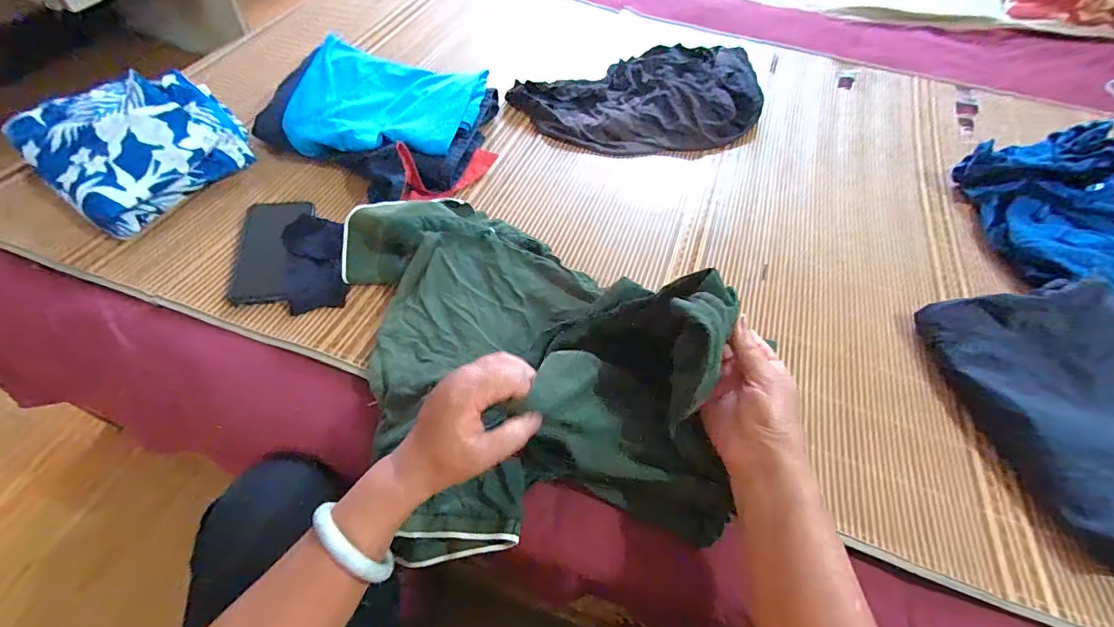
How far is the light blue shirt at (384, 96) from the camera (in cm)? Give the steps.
Edges: (296, 84), (473, 125)
Actual size ≈ 26.4 cm
Size in the image = √((473 − 296)² + (125 − 84)²) = 182 px
Focal length ≈ 470 px
Depth = focal length × actual size ÷ size in the image = 470 × 26.4 ÷ 182 = 68.2 cm
